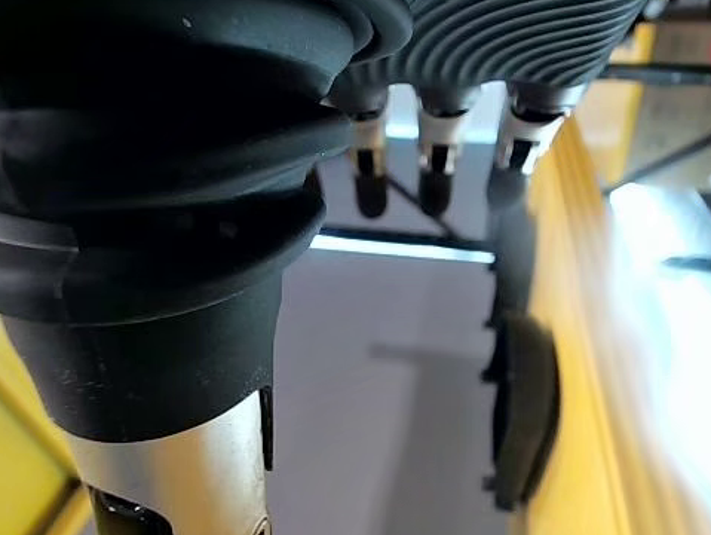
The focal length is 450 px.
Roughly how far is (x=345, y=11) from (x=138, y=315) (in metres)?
0.05

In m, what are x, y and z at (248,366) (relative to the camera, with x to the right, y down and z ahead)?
(-0.020, 0.019, 0.087)

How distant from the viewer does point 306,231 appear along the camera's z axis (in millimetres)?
74

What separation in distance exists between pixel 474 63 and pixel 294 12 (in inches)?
1.95

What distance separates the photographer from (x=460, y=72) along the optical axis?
0.310 ft

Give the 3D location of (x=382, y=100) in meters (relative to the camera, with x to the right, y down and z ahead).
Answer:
(0.008, -0.049, 0.130)

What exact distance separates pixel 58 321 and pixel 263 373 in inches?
1.55

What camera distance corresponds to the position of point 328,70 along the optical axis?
6.6 centimetres

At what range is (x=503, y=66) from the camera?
9.4cm

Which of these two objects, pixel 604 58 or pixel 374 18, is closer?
pixel 374 18

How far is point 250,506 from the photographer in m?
0.10

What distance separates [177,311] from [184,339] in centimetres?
1.2

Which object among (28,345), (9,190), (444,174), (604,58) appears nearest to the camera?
(9,190)

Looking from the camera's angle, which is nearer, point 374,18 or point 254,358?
point 374,18

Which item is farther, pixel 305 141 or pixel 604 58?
pixel 604 58

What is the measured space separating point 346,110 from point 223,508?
0.11 metres

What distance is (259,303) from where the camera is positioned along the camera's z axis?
81 millimetres

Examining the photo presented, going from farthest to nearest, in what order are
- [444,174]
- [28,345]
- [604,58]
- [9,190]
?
[444,174] > [604,58] > [28,345] > [9,190]

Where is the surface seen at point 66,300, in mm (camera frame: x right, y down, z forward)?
(-37, 4, 60)

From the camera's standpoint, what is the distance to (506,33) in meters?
0.08

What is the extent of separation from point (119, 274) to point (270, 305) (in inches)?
1.16

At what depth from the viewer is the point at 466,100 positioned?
135mm

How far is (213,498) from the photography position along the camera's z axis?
9.4 cm
